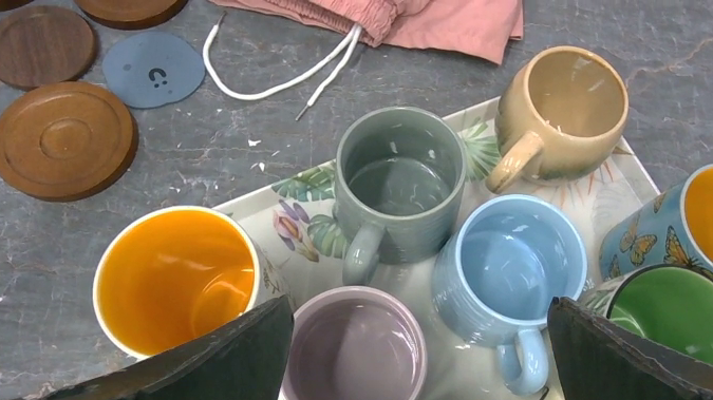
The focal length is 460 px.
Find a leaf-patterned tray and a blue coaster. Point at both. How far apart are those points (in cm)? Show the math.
Leaf-patterned tray: at (284, 213), depth ≈ 38.8 cm
Blue coaster: at (153, 65), depth ≈ 41.7 cm
Offset across the image ≈ 19.1 cm
Depth offset = 41.7 − 38.8 = 2.9 cm
Distance = √(offset across the image² + depth offset²) = √(19.1² + 2.9²) = 19.3 cm
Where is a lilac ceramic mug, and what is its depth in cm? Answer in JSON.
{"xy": [355, 369], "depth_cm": 35.1}
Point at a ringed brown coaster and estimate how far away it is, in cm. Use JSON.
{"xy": [62, 136], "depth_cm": 38.4}
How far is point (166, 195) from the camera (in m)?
0.39
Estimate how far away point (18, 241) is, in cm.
36.3
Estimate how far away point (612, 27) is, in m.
0.49
